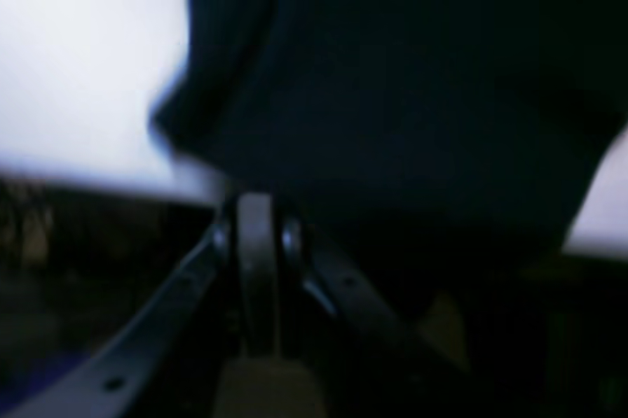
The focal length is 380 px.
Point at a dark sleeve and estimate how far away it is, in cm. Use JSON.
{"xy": [417, 106], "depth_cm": 18.1}
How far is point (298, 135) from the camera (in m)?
0.177
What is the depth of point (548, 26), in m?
0.185
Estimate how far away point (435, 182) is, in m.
0.181
